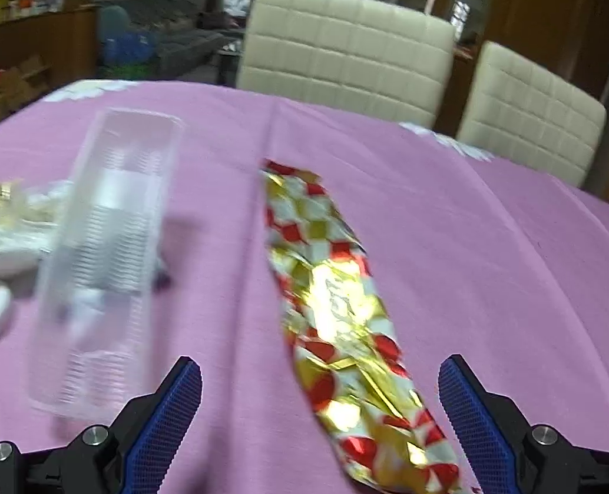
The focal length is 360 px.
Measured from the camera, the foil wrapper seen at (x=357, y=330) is 170 millimeters away.
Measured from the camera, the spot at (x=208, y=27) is 4330 millimeters away.
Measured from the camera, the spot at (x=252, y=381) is 151 millimeters away.
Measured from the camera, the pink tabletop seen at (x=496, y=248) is 289 millimeters away.
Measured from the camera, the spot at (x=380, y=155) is 392 millimeters away.
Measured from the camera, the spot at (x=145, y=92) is 448 millimeters away.
